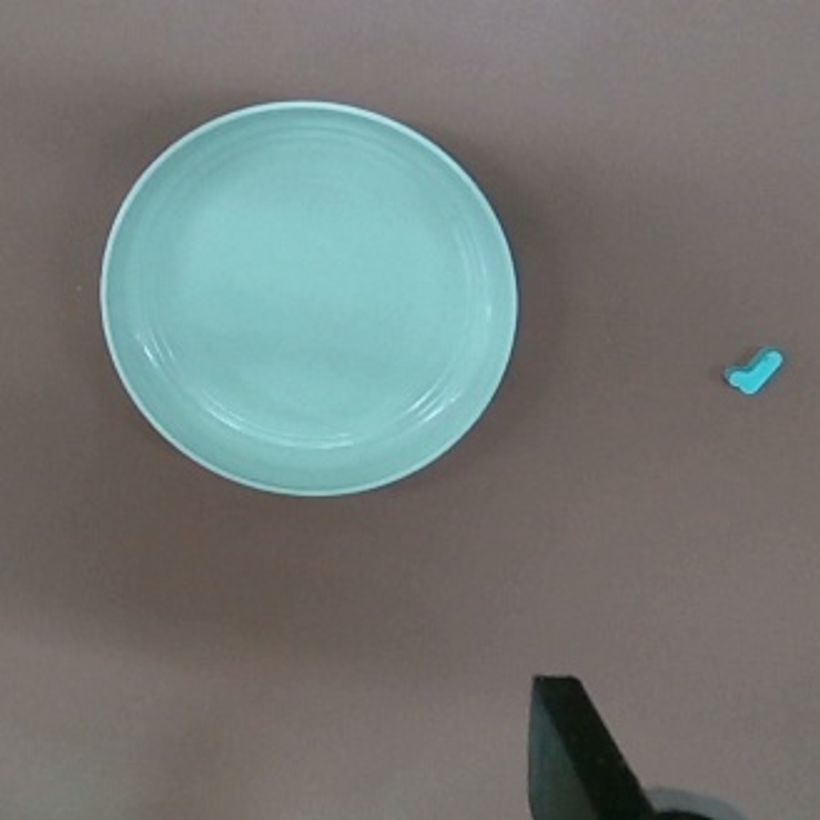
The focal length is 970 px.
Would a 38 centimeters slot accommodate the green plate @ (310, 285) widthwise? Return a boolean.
True
